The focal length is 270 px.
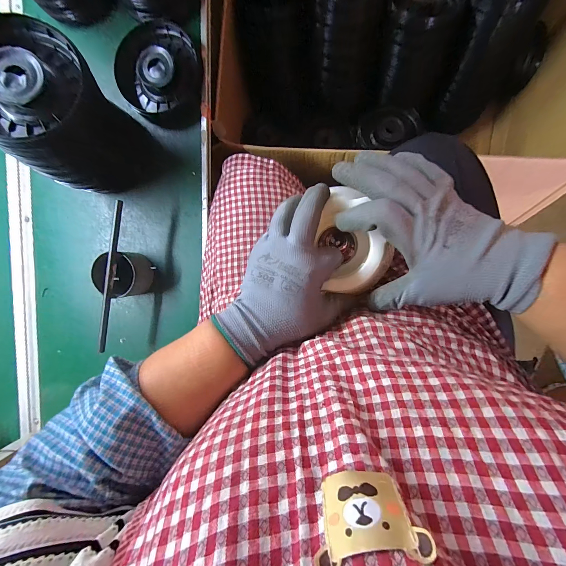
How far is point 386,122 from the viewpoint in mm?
626

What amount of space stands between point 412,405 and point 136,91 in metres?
0.579

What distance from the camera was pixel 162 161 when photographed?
474mm

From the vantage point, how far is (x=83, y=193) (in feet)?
1.544

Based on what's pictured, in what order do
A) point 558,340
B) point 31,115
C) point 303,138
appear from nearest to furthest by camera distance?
point 558,340, point 31,115, point 303,138

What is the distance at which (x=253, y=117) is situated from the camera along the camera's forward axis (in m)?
0.655

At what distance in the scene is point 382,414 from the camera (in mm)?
169

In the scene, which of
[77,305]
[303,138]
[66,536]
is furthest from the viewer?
[303,138]

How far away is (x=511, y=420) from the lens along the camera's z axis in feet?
0.478

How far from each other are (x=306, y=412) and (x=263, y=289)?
110 mm

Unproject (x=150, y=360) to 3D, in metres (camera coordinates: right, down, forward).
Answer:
(-0.116, 0.068, 0.238)

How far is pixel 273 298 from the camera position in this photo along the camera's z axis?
0.239 metres

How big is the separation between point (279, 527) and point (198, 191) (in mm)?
452

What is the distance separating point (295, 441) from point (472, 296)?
0.561 feet

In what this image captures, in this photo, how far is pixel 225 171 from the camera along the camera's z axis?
425 millimetres

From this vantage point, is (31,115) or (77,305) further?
(77,305)

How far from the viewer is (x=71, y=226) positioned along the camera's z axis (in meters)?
0.483

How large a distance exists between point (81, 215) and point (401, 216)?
0.526 m

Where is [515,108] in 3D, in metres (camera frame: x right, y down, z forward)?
(0.582, -0.437, 0.681)

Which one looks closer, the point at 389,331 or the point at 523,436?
the point at 523,436

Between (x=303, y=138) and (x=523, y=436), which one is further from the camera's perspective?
(x=303, y=138)

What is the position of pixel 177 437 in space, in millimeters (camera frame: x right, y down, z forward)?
(-82, 119, 210)

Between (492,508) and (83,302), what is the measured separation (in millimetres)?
590
